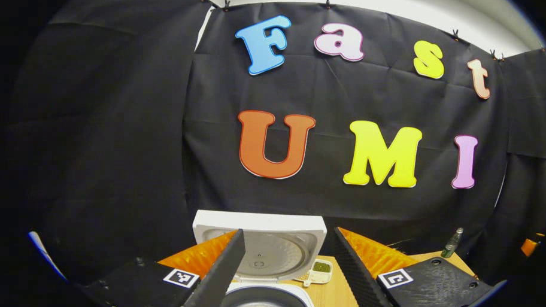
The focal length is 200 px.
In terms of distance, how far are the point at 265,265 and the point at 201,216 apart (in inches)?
7.50

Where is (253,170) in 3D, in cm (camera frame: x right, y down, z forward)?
(-8.2, 7.9, 78.7)

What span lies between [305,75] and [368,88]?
0.886 feet

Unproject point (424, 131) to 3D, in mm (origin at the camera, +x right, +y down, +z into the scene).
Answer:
(639, -105, 620)

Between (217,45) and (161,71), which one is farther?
(217,45)

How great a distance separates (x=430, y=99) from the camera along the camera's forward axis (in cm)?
58.9

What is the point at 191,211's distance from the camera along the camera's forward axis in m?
0.829

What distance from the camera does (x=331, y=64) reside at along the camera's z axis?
0.693 m

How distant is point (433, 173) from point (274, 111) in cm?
76.1

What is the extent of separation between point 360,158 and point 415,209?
387 millimetres

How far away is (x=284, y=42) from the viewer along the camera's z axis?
0.714 metres

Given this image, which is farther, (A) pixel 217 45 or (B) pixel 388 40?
(A) pixel 217 45

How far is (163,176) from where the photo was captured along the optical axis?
2.304 ft

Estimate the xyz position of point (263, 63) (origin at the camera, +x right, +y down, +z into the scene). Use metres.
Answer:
(-0.053, -0.444, 0.744)

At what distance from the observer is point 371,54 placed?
2.113ft

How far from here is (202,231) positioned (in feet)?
0.879

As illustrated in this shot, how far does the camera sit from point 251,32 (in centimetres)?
73.1

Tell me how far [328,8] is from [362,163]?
0.884 metres

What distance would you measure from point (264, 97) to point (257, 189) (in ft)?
1.426

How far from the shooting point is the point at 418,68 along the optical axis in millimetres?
577
